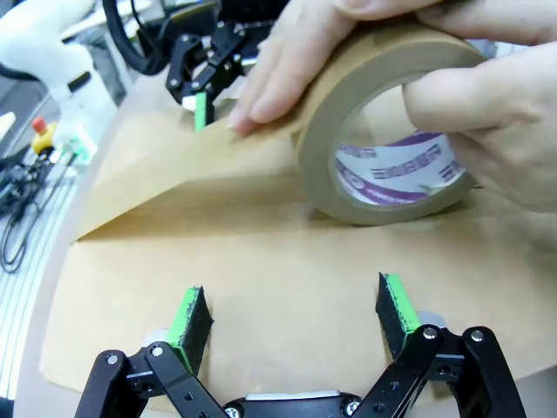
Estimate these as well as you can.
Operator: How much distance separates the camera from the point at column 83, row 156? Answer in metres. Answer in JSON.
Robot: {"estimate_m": 0.616}
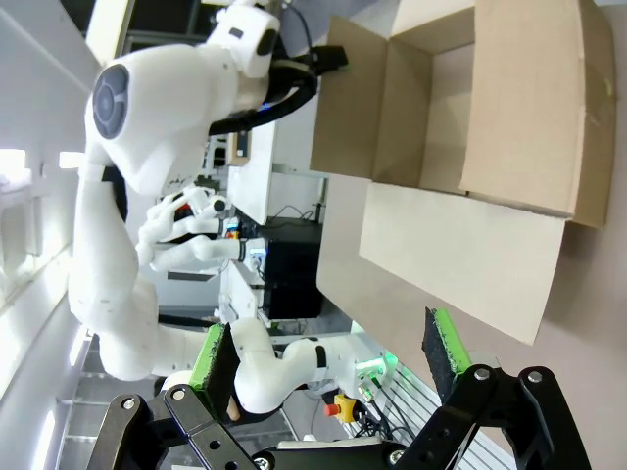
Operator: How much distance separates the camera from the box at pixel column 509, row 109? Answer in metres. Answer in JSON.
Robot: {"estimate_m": 0.303}
